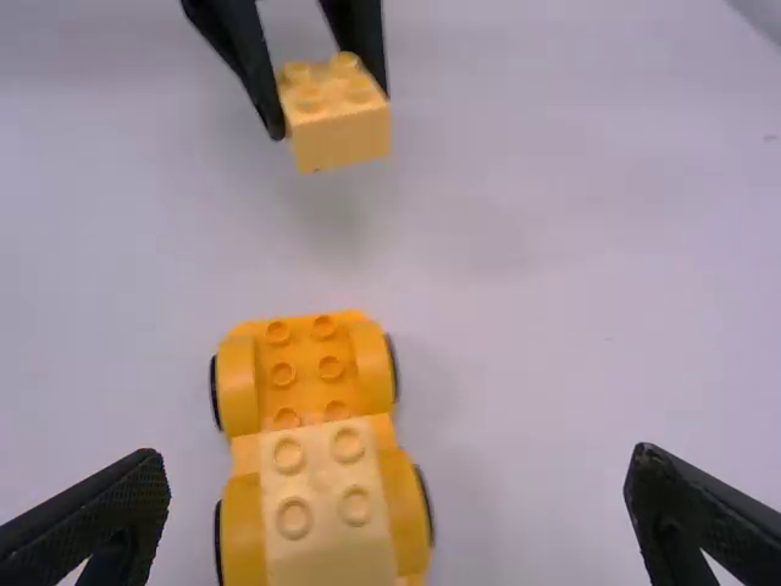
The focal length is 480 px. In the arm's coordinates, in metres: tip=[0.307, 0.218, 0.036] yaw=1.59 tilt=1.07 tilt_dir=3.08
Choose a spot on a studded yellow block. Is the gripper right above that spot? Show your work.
Studded yellow block: pixel (334, 104)
Where the gripper would land: (377, 511)
Gap right in the image ≈ -0.018 m
Gap up in the image ≈ 0.106 m
Image right, in the arm's axes = (cos(yaw), sin(yaw)) = (cos(1.59), sin(1.59)) = (-0.019, 1.000)
Image up, in the arm's axes = (-sin(yaw), cos(yaw)) = (-1.000, -0.019)
Move = gap right · image right + gap up · image up = -0.018 · (-0.019, 1.000) + 0.106 · (-1.000, -0.019) = (-0.106, -0.020) m
New position = tip + move = (0.307, 0.218) + (-0.106, -0.020) = (0.201, 0.198) m
Length of the move = √((-0.106)² + (-0.020)²) = 0.108 m
Lined up (within 0.02 m)? 0.108 ≥ 0.02, so no
